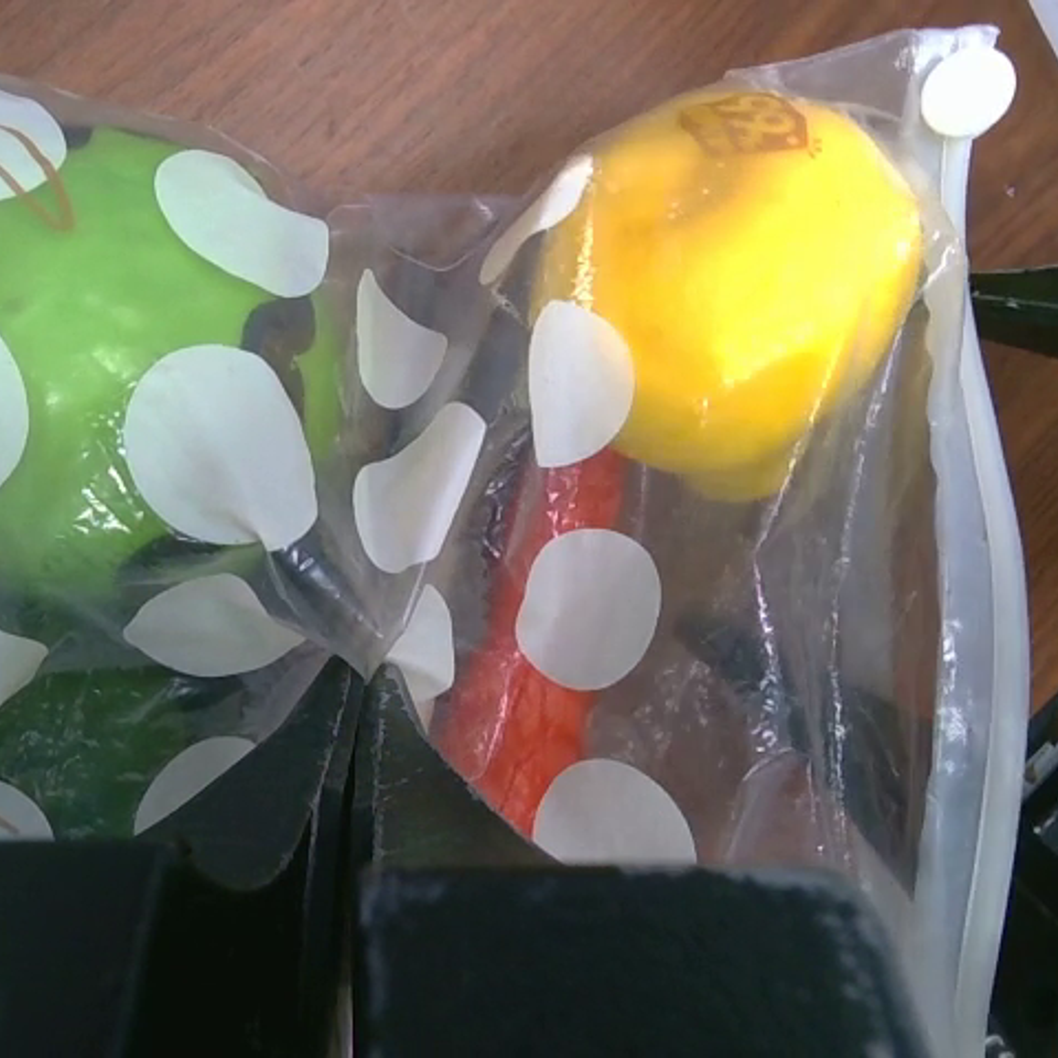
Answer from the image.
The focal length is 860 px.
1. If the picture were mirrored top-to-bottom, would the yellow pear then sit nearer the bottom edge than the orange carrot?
yes
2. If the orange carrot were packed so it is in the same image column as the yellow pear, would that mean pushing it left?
no
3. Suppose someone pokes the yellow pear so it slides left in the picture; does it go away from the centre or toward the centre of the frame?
toward the centre
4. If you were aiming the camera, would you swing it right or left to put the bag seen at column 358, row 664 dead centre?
left
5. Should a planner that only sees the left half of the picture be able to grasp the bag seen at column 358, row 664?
yes
